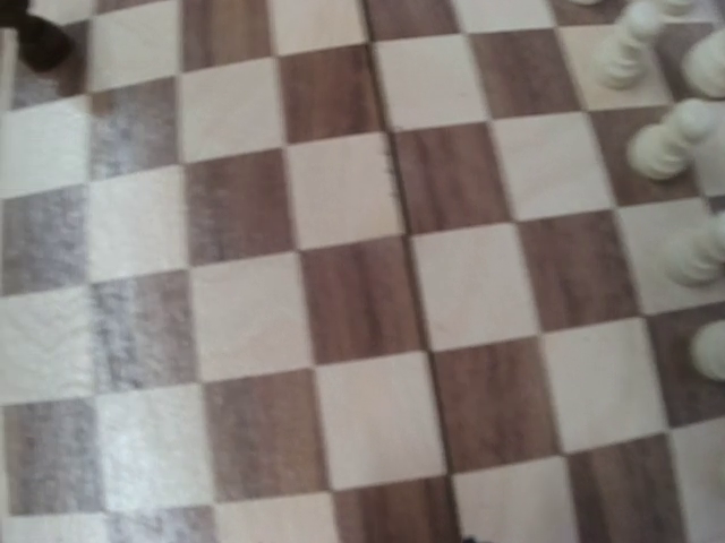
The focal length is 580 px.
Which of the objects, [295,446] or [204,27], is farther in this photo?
[204,27]

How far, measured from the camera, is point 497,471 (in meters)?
0.14

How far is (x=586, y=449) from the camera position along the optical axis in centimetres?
13.6

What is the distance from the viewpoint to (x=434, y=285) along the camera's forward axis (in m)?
0.15

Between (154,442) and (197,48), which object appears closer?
(154,442)

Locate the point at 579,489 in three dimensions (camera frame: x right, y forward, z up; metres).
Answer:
(0.055, 0.133, -0.054)

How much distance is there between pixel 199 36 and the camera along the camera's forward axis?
0.554 ft

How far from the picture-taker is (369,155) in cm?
15.7

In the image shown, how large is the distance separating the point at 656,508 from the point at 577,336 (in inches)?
1.94

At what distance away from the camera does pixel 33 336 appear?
0.15m

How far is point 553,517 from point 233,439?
3.21 inches

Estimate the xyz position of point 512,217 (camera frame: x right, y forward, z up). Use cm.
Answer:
(4.1, 15.1, 1.4)

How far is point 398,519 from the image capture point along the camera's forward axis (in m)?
0.13

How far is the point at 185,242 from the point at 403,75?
78 millimetres

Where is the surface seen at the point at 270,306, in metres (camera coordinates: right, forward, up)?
(-0.022, 0.147, -0.009)

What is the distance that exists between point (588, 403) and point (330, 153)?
0.10 meters

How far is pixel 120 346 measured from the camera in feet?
0.48

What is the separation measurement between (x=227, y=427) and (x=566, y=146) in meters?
0.12

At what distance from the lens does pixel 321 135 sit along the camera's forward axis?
159 millimetres

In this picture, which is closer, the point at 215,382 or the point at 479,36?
the point at 215,382

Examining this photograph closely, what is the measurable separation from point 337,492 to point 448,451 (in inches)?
1.13
